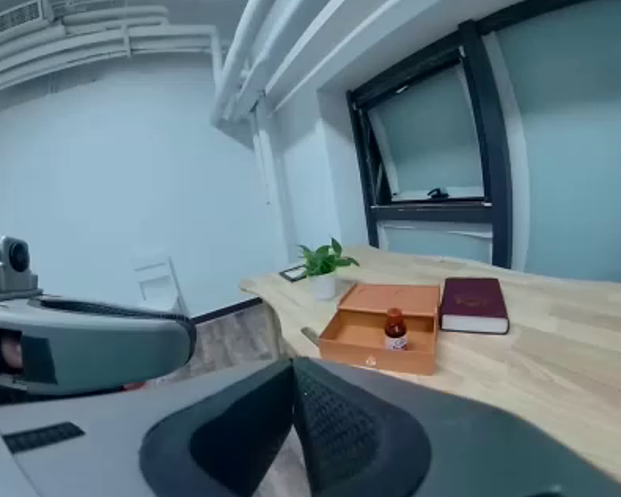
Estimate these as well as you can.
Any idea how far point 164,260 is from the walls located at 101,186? 0.92 metres
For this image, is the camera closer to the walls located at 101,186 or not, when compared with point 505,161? no
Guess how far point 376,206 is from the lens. 1.66 metres
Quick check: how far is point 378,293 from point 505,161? 0.87 metres
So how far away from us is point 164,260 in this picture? 2.03 metres
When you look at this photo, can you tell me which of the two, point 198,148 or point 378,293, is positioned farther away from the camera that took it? point 198,148
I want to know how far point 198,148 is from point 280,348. 1.97 metres
